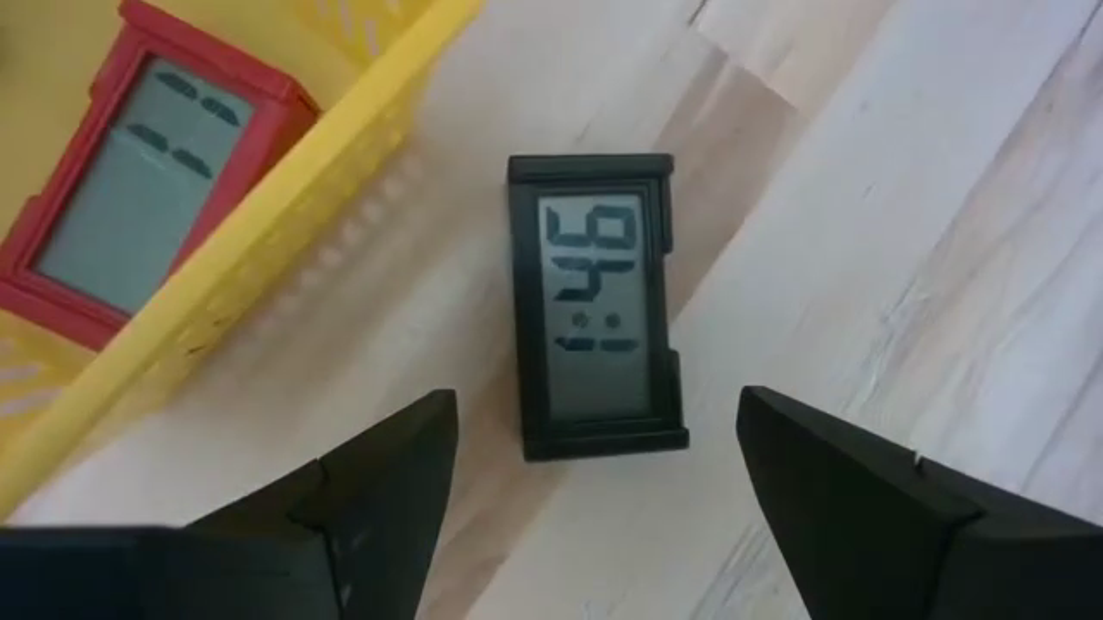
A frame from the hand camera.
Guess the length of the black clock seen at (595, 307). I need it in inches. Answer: 2.4 inches
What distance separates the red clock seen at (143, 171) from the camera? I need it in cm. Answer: 10.7 centimetres
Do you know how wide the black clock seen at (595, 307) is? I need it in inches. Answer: 1.3 inches
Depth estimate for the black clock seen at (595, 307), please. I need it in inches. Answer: 4.6 inches
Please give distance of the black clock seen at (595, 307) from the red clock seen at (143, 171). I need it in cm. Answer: 9.3 centimetres
